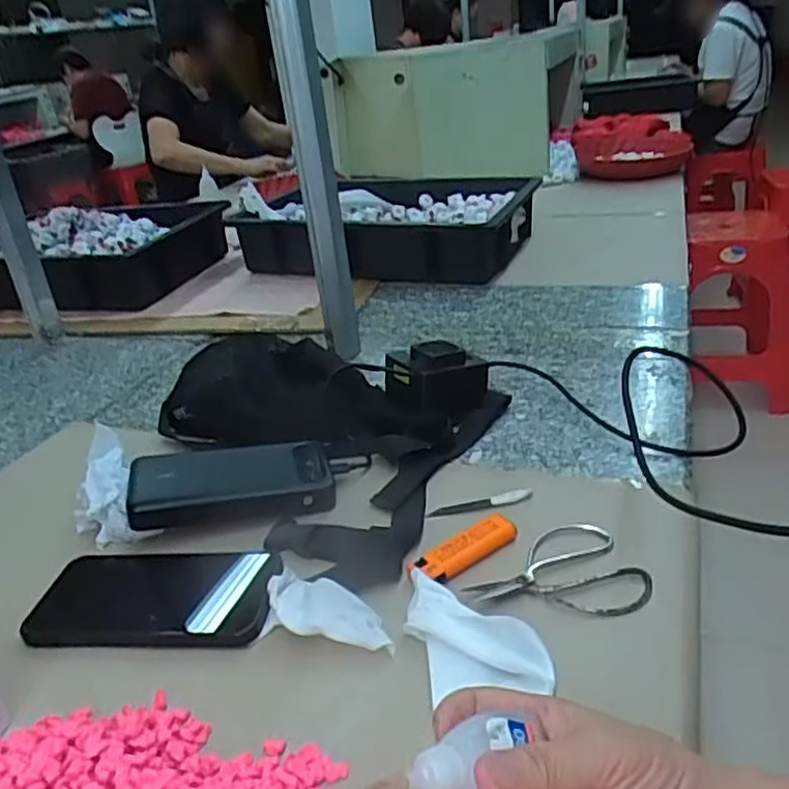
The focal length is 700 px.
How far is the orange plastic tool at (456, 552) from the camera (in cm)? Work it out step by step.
Edges: (410, 572), (504, 516)
Actual size across the line of sight ≈ 7.4 cm
Apparent size = √((504 − 410)² + (572 − 516)²) = 109 px
Depth = focal length × actual size / apparent size = 700 × 7.4 / 109 = 47.5 cm
